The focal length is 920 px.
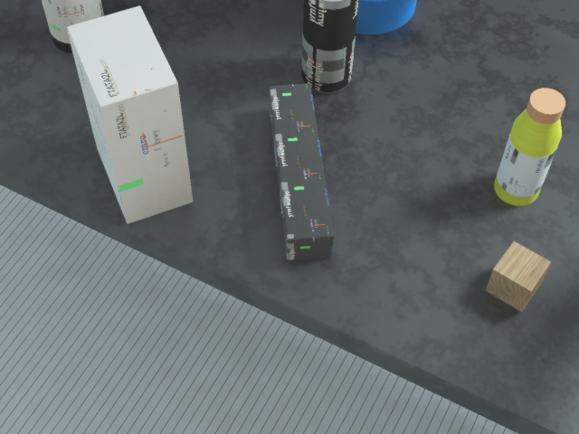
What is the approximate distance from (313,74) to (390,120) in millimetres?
92

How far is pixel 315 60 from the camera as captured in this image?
935 millimetres

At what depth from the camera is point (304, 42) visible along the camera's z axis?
0.93 m

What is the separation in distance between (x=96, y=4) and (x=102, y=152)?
19.4cm

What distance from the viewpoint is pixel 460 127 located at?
37.38 inches

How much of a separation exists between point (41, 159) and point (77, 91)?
9.5 cm

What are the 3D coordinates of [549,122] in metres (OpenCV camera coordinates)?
(0.224, -0.081, 0.804)

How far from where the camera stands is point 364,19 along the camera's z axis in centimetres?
100.7

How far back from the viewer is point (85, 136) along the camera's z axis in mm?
939

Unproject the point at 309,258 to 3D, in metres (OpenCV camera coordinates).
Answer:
(0.019, 0.038, 0.856)

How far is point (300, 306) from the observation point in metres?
0.83

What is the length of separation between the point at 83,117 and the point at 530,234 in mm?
462

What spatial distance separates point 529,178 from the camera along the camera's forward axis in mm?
859

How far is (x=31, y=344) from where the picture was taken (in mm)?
1577

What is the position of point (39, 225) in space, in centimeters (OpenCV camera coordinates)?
(-46.8, 1.6, 171.6)

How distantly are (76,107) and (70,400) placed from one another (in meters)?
0.71

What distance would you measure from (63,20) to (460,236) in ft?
1.53

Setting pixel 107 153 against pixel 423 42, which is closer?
pixel 107 153

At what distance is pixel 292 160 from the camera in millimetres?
877
